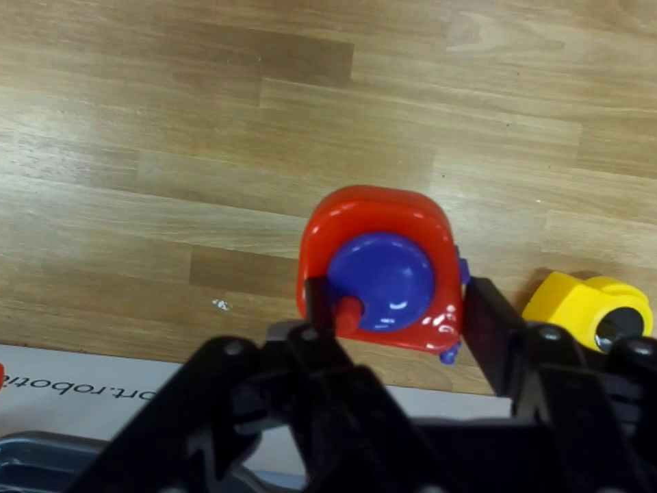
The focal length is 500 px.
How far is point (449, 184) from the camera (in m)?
0.311
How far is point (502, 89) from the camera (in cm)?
30.3
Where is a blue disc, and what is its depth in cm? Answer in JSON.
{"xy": [380, 272], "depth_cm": 15.7}
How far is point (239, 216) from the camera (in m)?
0.316
